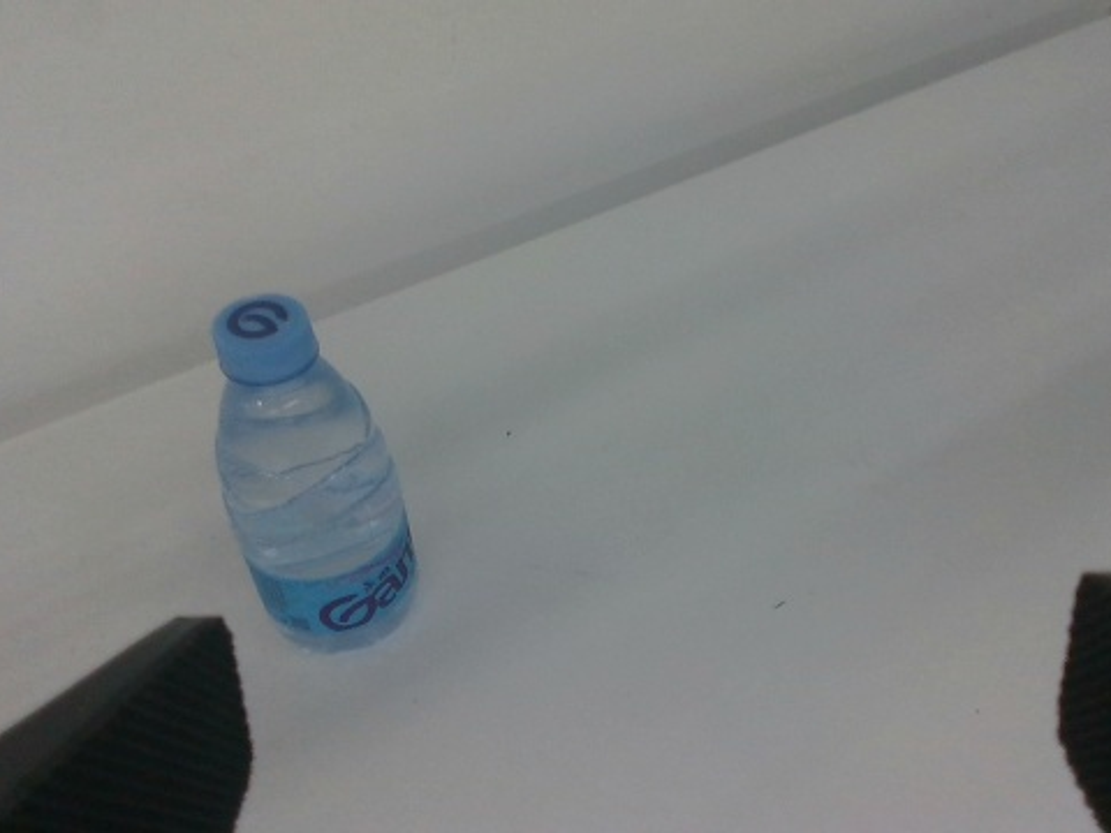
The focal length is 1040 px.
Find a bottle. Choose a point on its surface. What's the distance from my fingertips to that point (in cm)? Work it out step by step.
Where the fingertips would meet: at (652, 673), depth ≈ 11.9 cm
Bottle: at (313, 496), depth ≈ 38.7 cm
Forward = object depth − fingertip depth = 38.7 − 11.9 = 26.8 cm
Right of the fingertips ≈ -11.7 cm
Down from the fingertips ≈ -0.1 cm
Straight-line distance = √(forward² + right² + down²) = √(26.8² + (-11.7)² + (-0.1)²) = 29.2 cm
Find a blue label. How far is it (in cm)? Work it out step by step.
Position in the image: (322, 605)
Edges: (266, 606), (415, 570)
Apparent size = √((415 − 266)² + (606 − 570)²) = 153 px
Actual size ≈ 6.2 cm
Distance = focal length × actual size / apparent size = 1040 × 6.2 / 153 = 42.1 cm
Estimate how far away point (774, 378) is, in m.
0.573
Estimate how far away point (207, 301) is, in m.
0.623
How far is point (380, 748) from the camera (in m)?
0.432
